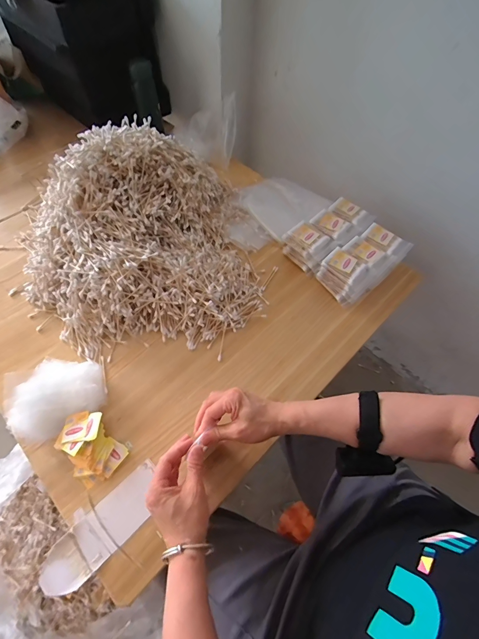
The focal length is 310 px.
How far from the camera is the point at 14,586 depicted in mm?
654

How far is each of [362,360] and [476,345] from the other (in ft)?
1.01

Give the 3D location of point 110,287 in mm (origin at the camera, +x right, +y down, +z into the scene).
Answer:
(-220, -55, 535)

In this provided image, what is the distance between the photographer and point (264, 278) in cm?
62.4

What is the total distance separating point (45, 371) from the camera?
495mm

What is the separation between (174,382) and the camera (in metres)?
0.53

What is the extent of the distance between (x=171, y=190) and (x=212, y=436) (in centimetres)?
46.7

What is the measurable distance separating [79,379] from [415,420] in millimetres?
464

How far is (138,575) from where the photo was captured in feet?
1.30

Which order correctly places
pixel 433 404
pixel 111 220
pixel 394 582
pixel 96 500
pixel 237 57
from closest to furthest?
pixel 394 582, pixel 433 404, pixel 96 500, pixel 111 220, pixel 237 57

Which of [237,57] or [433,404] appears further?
[237,57]

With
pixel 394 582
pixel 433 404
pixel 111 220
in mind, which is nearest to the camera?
pixel 394 582

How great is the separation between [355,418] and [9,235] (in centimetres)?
75.6

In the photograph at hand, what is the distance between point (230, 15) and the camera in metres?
0.65

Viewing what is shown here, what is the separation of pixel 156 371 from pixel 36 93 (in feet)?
3.12

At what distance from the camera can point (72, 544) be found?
0.41m

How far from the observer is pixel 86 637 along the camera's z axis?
25.64 inches

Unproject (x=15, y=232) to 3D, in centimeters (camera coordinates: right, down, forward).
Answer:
(-48.0, -18.6, 67.2)

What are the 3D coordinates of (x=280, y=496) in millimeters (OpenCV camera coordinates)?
(115, 491, 871)

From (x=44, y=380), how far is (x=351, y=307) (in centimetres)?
52.1

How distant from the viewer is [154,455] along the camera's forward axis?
1.531 feet

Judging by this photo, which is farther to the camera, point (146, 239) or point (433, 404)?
point (146, 239)

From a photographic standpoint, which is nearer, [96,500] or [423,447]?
[423,447]
